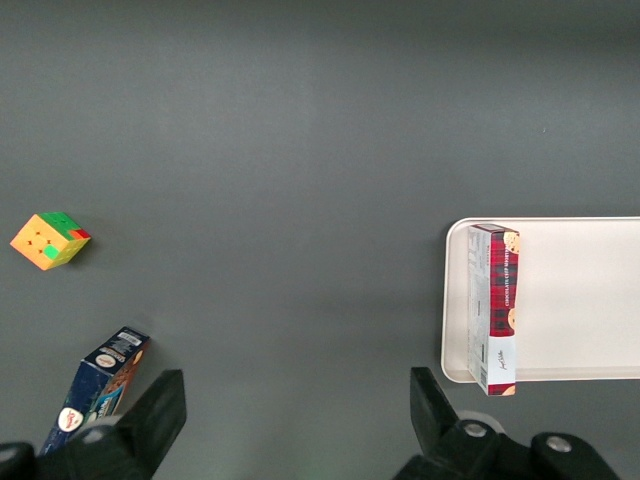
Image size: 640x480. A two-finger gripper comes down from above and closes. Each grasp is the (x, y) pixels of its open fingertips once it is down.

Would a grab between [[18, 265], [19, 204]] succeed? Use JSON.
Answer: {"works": false, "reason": "slips"}

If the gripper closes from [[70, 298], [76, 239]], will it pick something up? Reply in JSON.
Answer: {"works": false, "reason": "finger_hits_object"}

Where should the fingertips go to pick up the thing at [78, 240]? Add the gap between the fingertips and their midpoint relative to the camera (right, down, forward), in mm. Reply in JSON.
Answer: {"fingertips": [[51, 208], [57, 269]], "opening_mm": 89, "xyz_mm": [-391, -8, 560]}

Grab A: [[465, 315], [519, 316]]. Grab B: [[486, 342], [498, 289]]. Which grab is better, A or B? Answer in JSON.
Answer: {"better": "A", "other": "too_narrow"}

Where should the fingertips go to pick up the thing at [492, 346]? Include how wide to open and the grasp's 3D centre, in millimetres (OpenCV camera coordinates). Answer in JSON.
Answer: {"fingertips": [[465, 299], [519, 318]], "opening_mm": 86, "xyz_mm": [243, 92, 554]}

